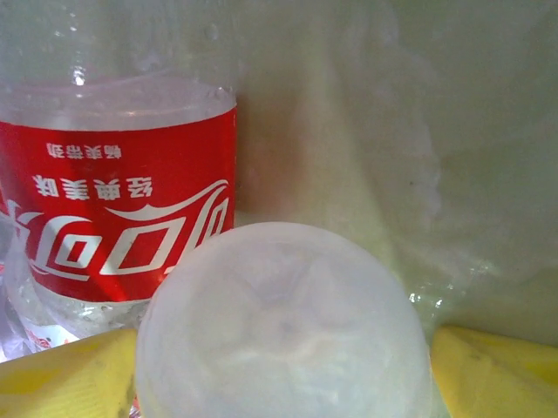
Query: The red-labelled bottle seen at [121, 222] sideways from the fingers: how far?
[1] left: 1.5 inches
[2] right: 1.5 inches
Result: 1
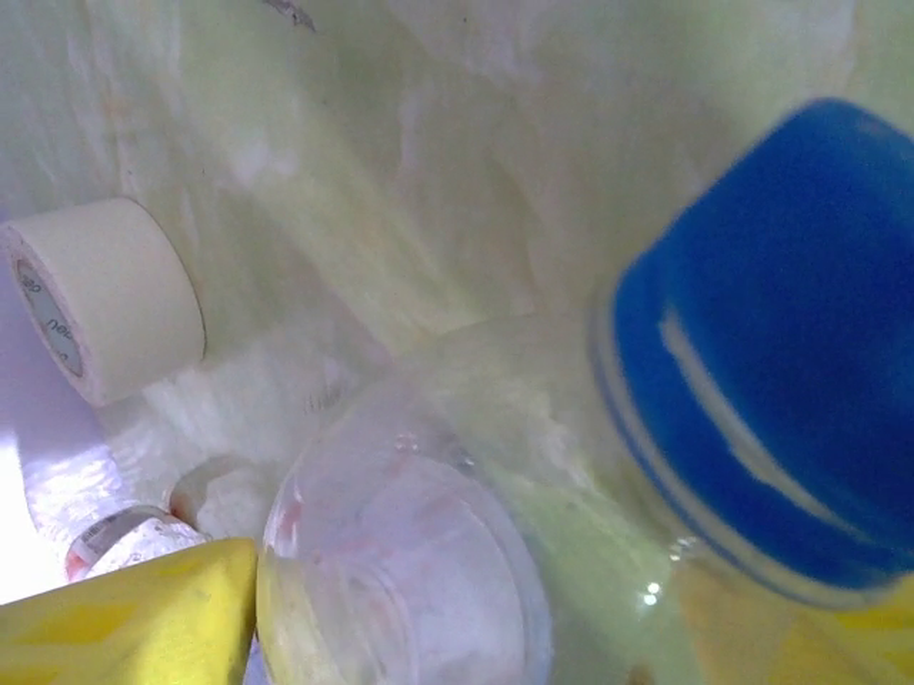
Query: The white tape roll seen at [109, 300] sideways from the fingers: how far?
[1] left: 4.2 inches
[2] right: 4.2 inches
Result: 1
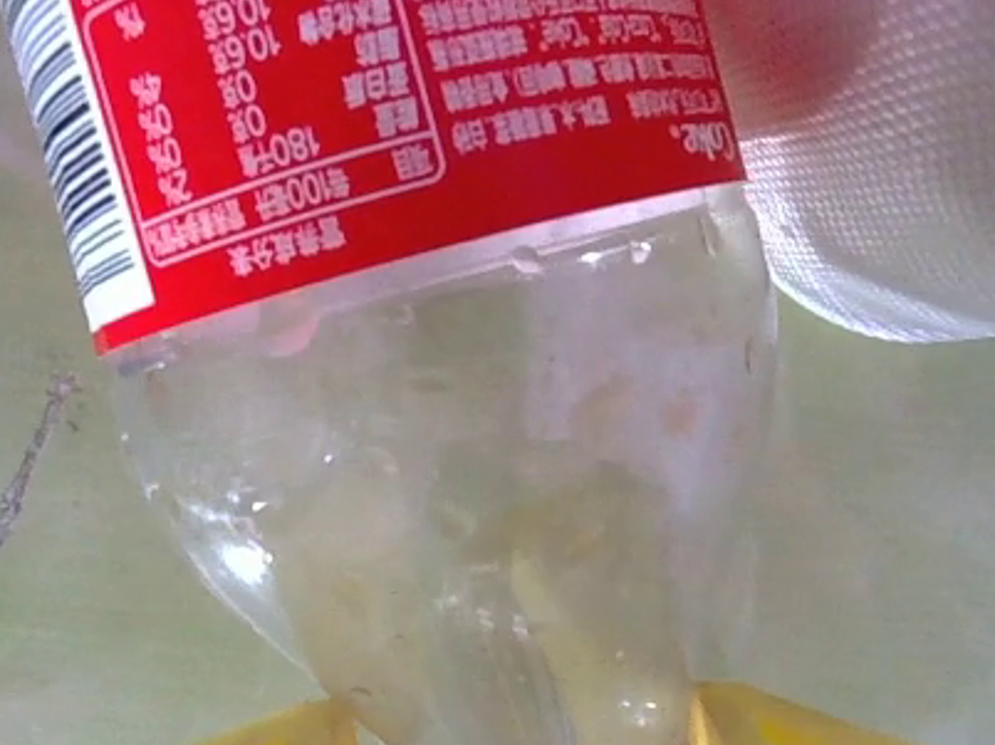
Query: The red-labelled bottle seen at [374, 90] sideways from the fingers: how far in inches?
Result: left: 0.4 inches
